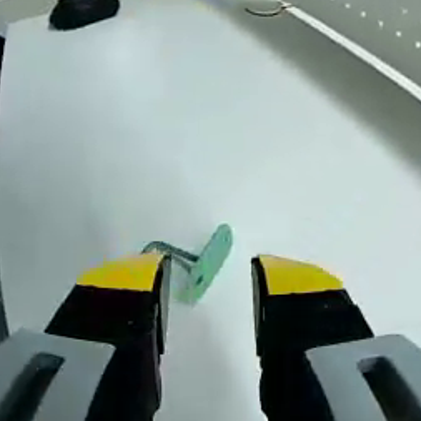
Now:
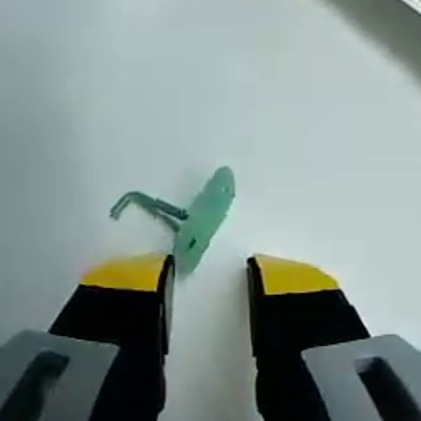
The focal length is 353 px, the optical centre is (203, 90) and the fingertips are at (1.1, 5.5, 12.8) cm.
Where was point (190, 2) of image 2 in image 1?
[185, 79]
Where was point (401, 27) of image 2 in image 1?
[374, 98]
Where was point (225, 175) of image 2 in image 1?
[225, 230]
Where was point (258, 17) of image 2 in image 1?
[244, 92]
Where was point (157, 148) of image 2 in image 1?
[168, 207]
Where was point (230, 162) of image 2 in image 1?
[229, 218]
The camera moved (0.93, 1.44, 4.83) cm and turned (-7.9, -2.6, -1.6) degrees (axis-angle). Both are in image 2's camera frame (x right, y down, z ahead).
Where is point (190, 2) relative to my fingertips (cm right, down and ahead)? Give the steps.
In image 1: (185, 79)
Lens distortion: small
Without the rotation = (185, 79) rotated by (7.9, 2.6, 1.6) degrees = (202, 30)
Parallax in y = 30 - 2 = 28 px
Pixels from centre = 30 - 90 = -60 px
Depth = (focal length × move down - pixels from centre × move ahead) / parallax = (353 × 1.44 - (-60) × 4.83) / 28 = (508.32 - (-289.8)) / 28 = 798.12 / 28 = 28.5 cm
Right of the camera ≈ -1.1 cm
Down from the camera ≈ -7.3 cm
Offset = (right, down, depth) - fingertips = (-1.1, -7.3, 28.5) - (1.1, 5.5, 12.8) = (-2.2, -12.8, 15.7) cm
Between the fingers? no
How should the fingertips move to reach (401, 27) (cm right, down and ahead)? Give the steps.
In image 1: (374, 98)
Lens distortion: too large to triangulate
Depth by eye ≈ 25.6 cm
Right of the camera ≈ 16.4 cm
Down from the camera ≈ -5.2 cm
Offset = (right, down, depth) - fingertips = (16.4, -5.2, 25.6) - (1.1, 5.5, 12.8) = (15.3, -10.7, 12.8) cm
Between the fingers? no
